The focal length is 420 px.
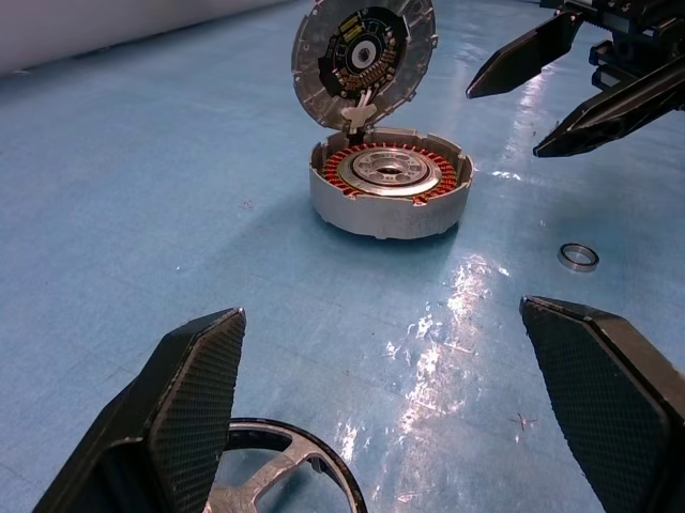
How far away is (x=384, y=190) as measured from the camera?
0.22m

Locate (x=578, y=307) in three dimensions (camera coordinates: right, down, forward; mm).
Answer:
(48, 9, 86)

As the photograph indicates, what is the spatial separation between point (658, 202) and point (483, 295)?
0.16 metres

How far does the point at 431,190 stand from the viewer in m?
0.23

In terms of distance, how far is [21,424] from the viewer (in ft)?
0.48

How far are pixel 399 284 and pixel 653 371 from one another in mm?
142

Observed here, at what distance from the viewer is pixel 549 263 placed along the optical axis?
0.716 feet

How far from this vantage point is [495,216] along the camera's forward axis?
25.2cm

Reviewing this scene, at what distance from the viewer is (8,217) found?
24.0 centimetres

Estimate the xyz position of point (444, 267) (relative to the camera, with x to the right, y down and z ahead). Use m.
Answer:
(0.051, 0.003, 0.217)

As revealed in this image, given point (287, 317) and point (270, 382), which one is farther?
point (287, 317)

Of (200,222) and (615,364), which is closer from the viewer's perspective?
(615,364)

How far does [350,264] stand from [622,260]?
14.2 cm

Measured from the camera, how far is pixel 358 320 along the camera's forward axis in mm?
189

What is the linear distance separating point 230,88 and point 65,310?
0.965ft

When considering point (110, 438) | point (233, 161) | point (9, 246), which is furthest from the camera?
point (233, 161)

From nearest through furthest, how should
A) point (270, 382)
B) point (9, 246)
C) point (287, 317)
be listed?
point (270, 382)
point (287, 317)
point (9, 246)

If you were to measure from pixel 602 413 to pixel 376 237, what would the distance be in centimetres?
16.8

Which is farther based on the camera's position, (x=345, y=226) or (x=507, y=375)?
(x=345, y=226)

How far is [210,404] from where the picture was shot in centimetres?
8.3

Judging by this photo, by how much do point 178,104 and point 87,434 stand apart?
0.37 meters

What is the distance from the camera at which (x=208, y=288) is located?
0.20 meters

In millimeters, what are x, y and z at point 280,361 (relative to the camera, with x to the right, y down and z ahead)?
(-26, 41, 171)
